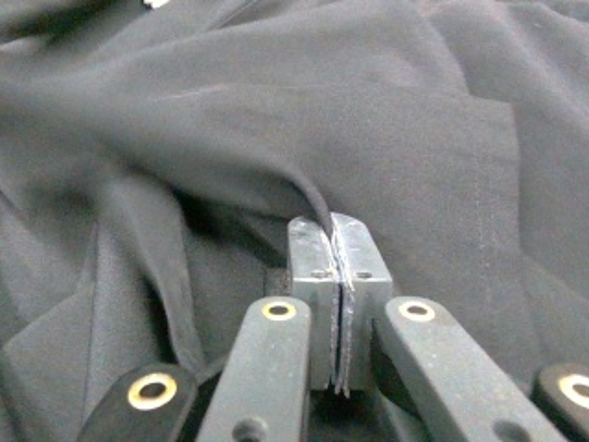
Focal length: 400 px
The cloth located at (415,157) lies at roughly 0.136 meters from the camera.
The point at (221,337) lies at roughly 0.109 meters from the camera.
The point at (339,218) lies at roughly 0.107 meters from the camera.
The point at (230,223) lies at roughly 0.134 meters from the camera.
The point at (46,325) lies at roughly 0.110 meters from the camera.
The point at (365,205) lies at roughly 0.126 meters from the camera.
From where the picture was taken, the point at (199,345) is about 0.102 meters away.
